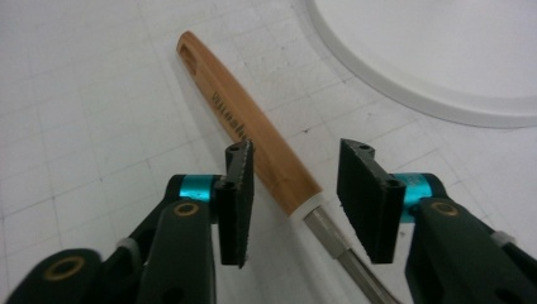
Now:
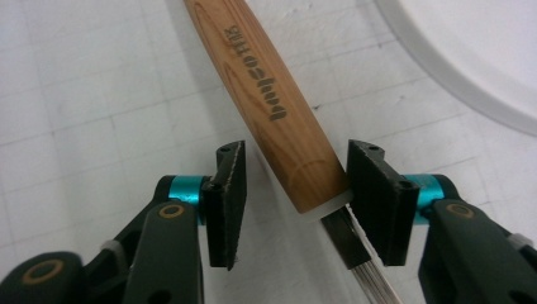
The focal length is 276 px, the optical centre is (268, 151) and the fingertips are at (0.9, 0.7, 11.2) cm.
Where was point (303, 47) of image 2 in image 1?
[288, 90]
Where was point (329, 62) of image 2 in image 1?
[310, 98]
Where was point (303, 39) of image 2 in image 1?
[287, 85]
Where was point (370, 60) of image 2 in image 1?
[339, 92]
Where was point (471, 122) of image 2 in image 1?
[427, 123]
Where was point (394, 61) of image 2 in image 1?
[357, 90]
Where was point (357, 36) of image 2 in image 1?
[326, 78]
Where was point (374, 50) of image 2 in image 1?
[340, 85]
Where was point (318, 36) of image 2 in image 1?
[298, 81]
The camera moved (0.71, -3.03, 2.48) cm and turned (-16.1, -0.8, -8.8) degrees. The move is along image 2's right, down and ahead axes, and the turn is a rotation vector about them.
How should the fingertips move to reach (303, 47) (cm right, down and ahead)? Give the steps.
In image 1: (288, 90)
Lens distortion: small
Corrected for the turn = (288, 90) rotated by (16.1, 0.8, 8.8) degrees = (311, 6)
Parallax in y = 6 - 47 = -41 px
Pixels from centre = 6 - 151 = -145 px
Depth = (focal length * move down - pixels from centre * move ahead) / parallax = (276 * (-3.03) - (-145) * 2.48) / (-41) = (-836.28 - (-359.6)) / (-41) = -476.68 / (-41) = 11.6 cm
Right of the camera = (x - centre x) * depth / focal length = (303 - 268) * 11.6 / 276 = 1.5 cm
Down from the camera = (y - centre y) * depth / focal length = (47 - 151) * 11.6 / 276 = -4.4 cm
Offset = (right, down, depth) - fingertips = (1.5, -4.4, 11.6) - (0.9, 0.7, 11.2) = (0.6, -5.1, 0.4) cm
Between the fingers? no
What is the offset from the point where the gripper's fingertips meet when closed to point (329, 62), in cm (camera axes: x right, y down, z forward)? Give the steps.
In image 1: (310, 98)
Lens distortion: small
Corrected for the turn = (310, 98) rotated by (16.1, 0.8, 8.8) degrees = (333, 19)
Parallax in y = 19 - 62 = -43 px
Pixels from centre = 19 - 151 = -132 px
Depth = (focal length * move down - pixels from centre * move ahead) / parallax = (276 * (-3.03) - (-132) * 2.48) / (-43) = (-836.28 - (-327.36)) / (-43) = -508.92 / (-43) = 11.8 cm
Right of the camera = (x - centre x) * depth / focal length = (329 - 268) * 11.8 / 276 = 2.6 cm
Down from the camera = (y - centre y) * depth / focal length = (62 - 151) * 11.8 / 276 = -3.8 cm
Offset = (right, down, depth) - fingertips = (2.6, -3.8, 11.8) - (0.9, 0.7, 11.2) = (1.7, -4.5, 0.6) cm
Between the fingers? no
